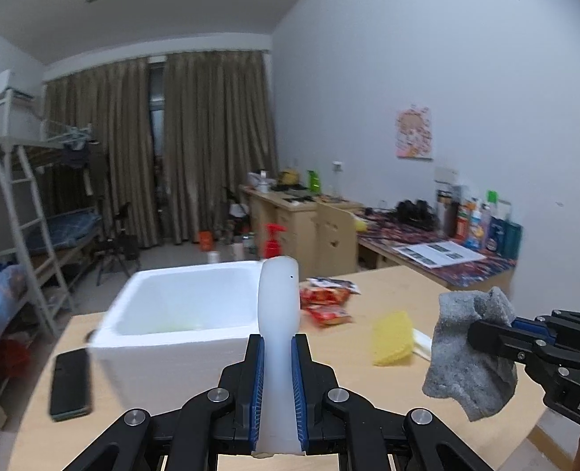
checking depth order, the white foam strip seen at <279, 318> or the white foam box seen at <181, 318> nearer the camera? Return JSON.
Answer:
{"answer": "white foam strip"}
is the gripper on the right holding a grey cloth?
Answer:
Yes, it's holding one.
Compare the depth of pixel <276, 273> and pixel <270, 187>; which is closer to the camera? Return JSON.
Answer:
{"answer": "pixel <276, 273>"}
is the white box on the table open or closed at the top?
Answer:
The white box is open at the top.
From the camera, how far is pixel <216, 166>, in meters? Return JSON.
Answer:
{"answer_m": 3.47}
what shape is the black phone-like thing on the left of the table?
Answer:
It's a flat rectangle with rounded corners.
